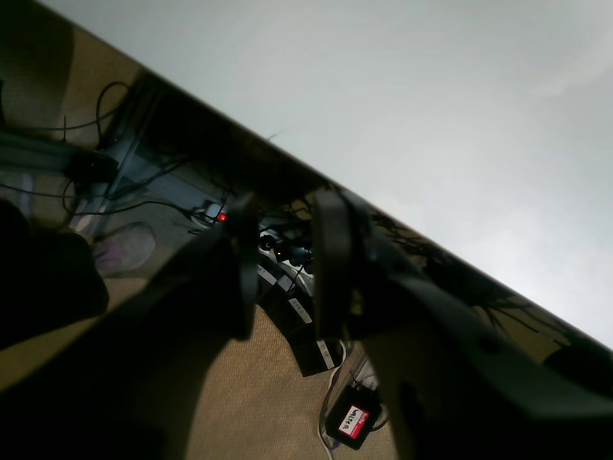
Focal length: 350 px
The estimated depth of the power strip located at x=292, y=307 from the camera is 38.9 in.
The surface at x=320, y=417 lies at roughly 41.8 in from the camera.
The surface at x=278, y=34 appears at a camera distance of 6.9 in.
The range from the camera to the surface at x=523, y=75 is 7.2 in.
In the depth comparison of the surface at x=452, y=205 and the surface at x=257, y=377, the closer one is the surface at x=452, y=205.
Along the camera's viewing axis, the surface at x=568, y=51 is 7.3 in out.
